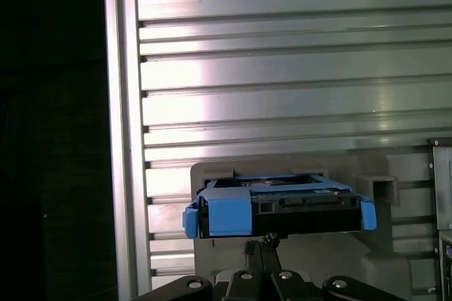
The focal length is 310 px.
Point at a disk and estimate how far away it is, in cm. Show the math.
Pixel: (277, 208)
Edges: (185, 208), (373, 201)
Size in pixels = sqrt((373 - 185)^2 + (208 - 201)^2) = 188 px
Real size: about 11.4 cm
Distance from the camera = focal length * real size / size in pixels = 310 * 11.4 / 188 = 18.8 cm
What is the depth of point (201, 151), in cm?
34.7
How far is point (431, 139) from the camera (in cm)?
33.9
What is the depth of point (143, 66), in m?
0.349
